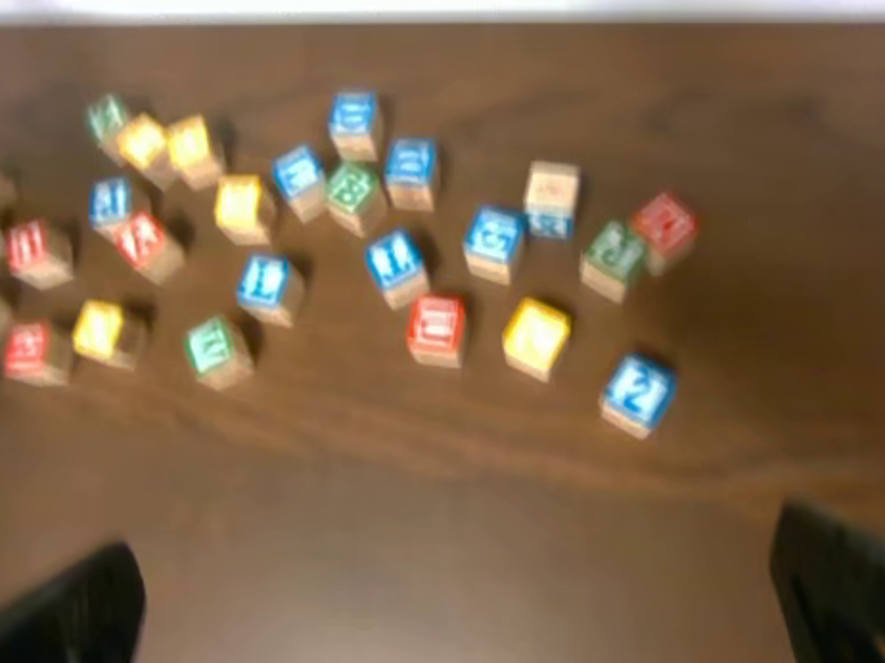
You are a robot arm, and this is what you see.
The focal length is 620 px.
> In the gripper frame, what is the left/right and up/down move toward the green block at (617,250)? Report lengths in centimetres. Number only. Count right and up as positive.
[11.0, -3.6]
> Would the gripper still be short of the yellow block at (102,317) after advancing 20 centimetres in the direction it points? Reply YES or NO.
YES
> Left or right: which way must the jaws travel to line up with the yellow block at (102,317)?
left
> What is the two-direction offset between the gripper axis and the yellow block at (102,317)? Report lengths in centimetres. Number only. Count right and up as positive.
[-22.8, -8.8]
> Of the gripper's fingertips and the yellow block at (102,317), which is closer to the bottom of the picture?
the gripper's fingertips
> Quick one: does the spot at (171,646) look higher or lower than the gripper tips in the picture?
lower
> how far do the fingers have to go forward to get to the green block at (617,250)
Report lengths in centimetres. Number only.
29.8
